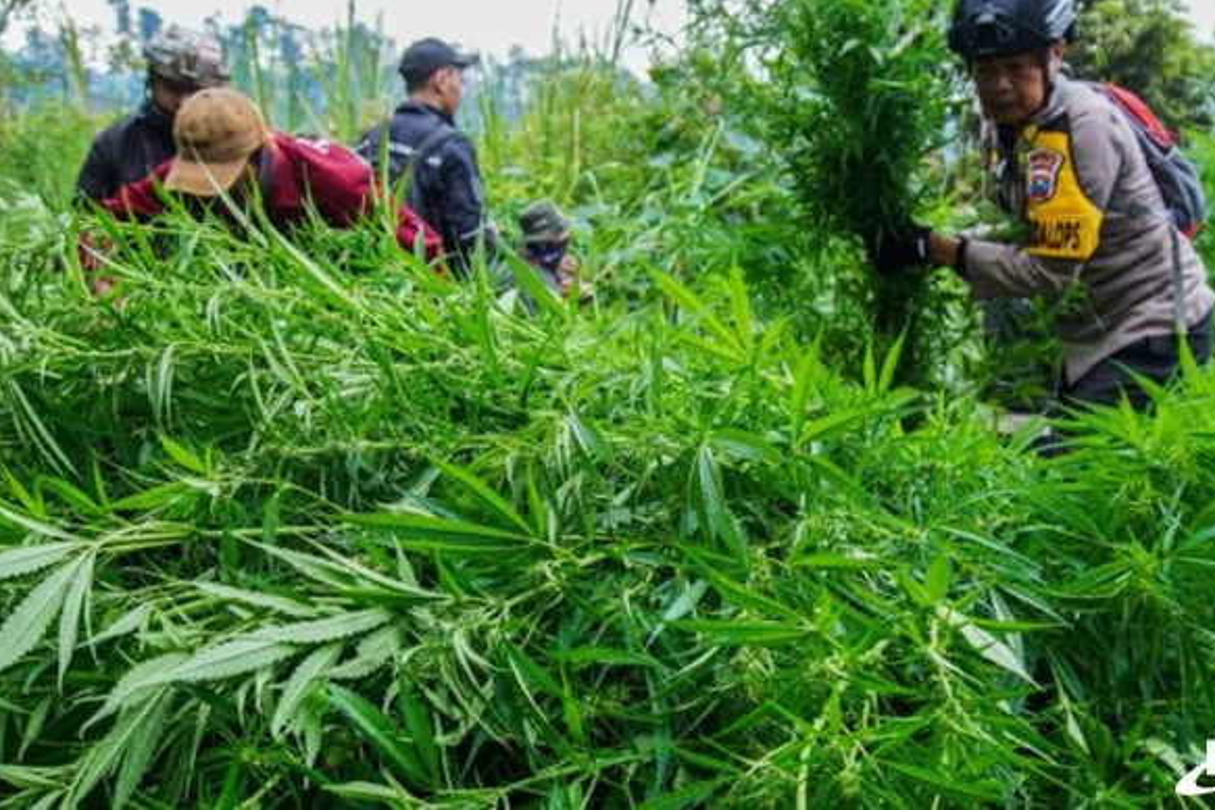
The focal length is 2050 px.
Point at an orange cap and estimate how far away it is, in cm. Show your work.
Location: (215, 140)
Edges: (184, 192), (242, 94)
Apparent span = √((242 - 184)² + (192 - 94)²) = 114 px
Real span ≈ 23.8 cm
Depth = focal length · real span / apparent span = 2050 · 23.8 / 114 = 428.0 cm
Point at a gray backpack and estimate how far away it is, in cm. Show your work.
Location: (1163, 161)
Edges: (1113, 84), (1201, 228)
Apparent span = √((1201 - 1113)² + (228 - 84)²) = 169 px
Real span ≈ 39.5 cm
Depth = focal length · real span / apparent span = 2050 · 39.5 / 169 = 479.1 cm
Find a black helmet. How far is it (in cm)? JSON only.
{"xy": [1011, 13], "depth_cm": 439.1}
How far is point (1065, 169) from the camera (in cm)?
454.5
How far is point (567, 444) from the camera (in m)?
2.919
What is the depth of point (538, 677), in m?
2.754
